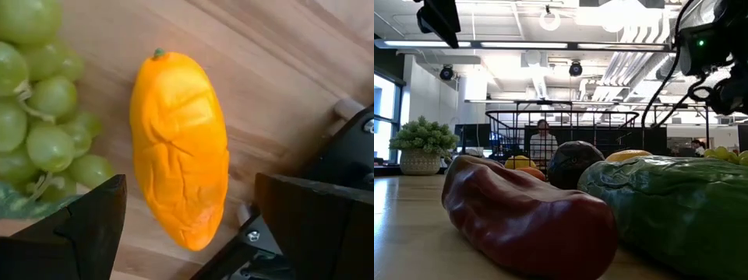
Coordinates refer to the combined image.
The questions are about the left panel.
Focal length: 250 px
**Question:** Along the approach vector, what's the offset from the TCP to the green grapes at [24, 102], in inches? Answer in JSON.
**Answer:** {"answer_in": 0.2}

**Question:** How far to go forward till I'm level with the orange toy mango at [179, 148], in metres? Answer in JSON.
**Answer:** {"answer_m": 0.008}

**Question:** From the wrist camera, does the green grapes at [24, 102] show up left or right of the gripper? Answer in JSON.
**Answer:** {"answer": "left"}

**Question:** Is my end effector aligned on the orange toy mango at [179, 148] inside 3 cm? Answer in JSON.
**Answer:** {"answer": true}

